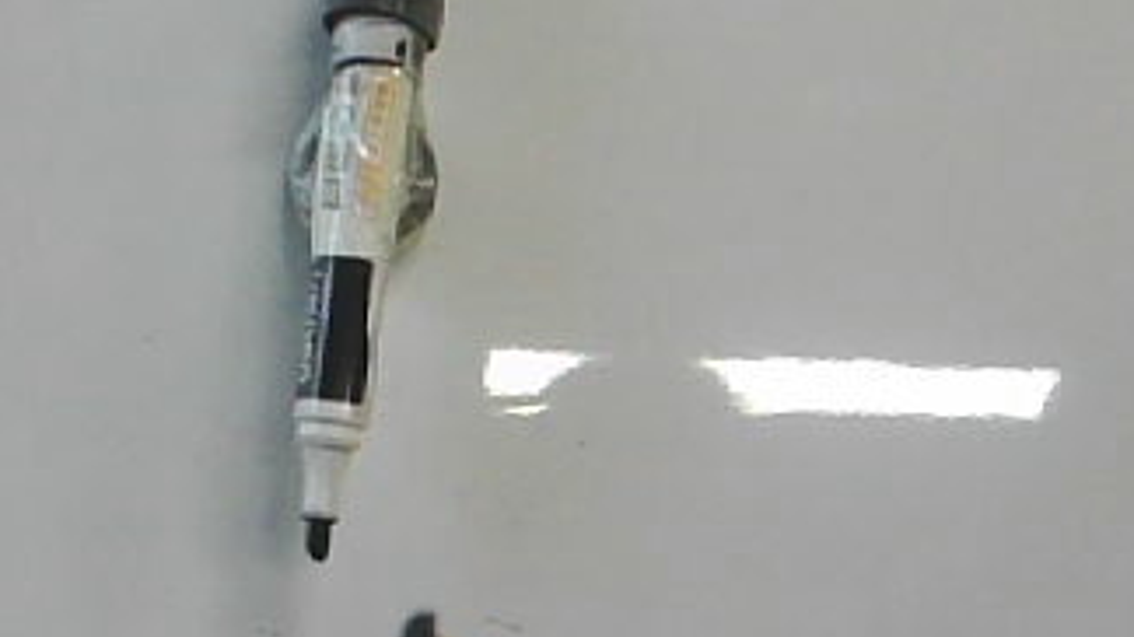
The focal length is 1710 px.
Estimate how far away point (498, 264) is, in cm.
35.8
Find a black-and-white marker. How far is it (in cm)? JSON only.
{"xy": [362, 173], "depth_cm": 33.5}
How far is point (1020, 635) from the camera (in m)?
0.35
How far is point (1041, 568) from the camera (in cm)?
35.5
